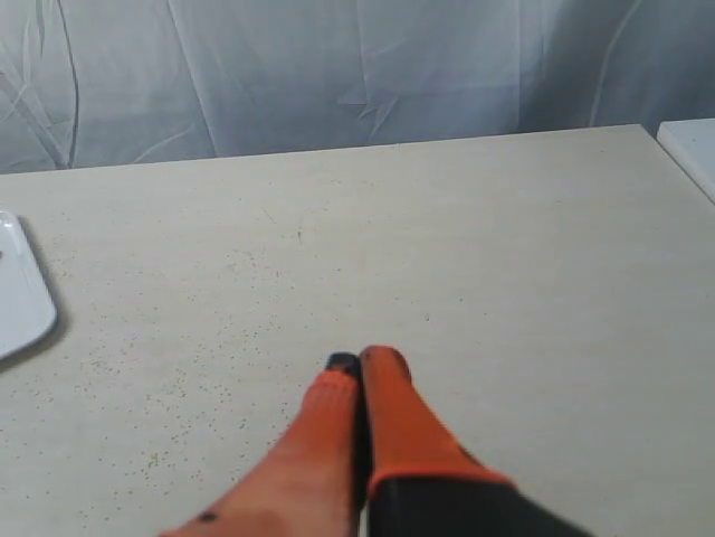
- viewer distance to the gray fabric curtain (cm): 82.4
